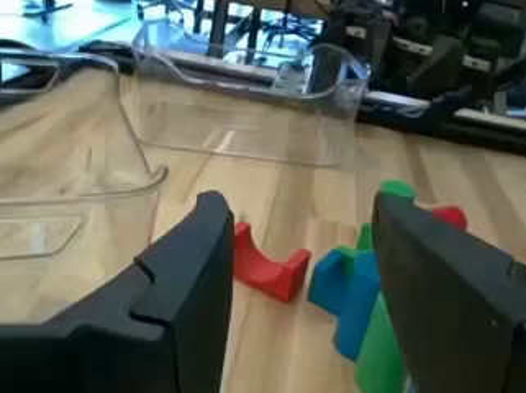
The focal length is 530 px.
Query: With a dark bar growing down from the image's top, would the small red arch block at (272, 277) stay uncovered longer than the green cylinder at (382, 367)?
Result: No.
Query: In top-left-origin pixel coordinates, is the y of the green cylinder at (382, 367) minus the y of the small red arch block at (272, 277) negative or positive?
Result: Positive.
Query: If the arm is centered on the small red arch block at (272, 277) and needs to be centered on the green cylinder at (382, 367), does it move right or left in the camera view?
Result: Right.
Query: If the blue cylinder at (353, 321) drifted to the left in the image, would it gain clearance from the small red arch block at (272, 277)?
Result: No.
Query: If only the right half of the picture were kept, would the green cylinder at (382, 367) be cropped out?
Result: No.
